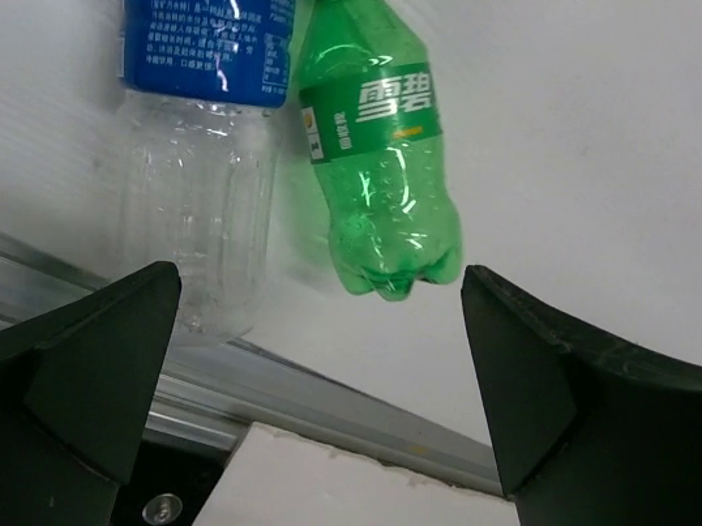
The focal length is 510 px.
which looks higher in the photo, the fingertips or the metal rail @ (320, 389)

The fingertips

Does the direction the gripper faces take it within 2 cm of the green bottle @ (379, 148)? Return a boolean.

False

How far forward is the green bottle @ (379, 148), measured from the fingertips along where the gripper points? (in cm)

7.6

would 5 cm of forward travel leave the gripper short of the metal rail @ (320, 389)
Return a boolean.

False

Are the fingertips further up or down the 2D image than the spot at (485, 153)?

Down

